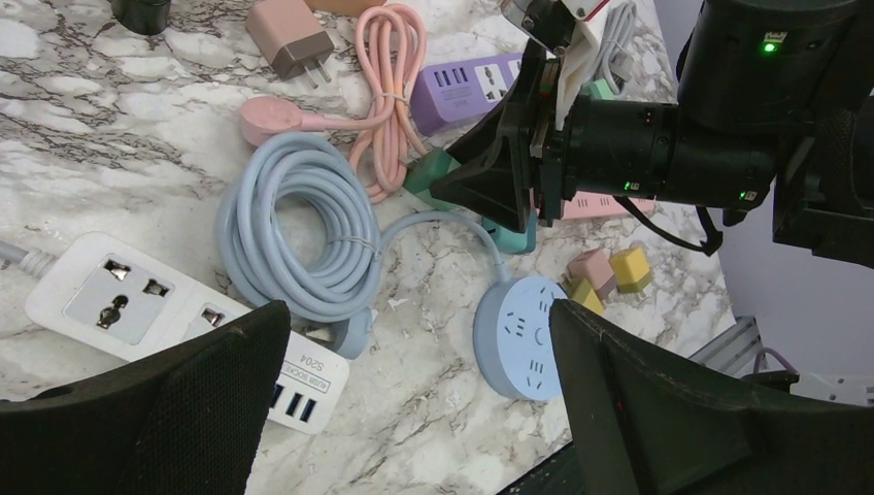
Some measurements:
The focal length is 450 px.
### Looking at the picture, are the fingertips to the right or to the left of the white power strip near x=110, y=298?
Right

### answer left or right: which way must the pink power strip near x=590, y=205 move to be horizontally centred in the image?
Left

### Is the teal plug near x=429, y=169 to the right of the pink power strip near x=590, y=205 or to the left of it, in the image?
Left

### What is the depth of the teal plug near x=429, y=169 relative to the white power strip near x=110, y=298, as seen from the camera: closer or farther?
Farther

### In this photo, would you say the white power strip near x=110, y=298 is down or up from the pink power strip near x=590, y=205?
Down

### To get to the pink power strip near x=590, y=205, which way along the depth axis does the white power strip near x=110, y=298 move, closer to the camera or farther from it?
Farther

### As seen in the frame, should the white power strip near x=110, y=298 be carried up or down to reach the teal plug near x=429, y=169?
Up

